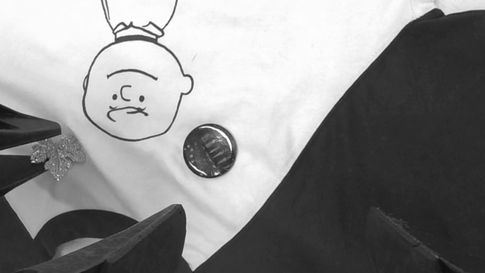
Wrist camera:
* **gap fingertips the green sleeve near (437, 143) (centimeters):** 15.2
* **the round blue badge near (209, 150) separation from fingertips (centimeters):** 13.7
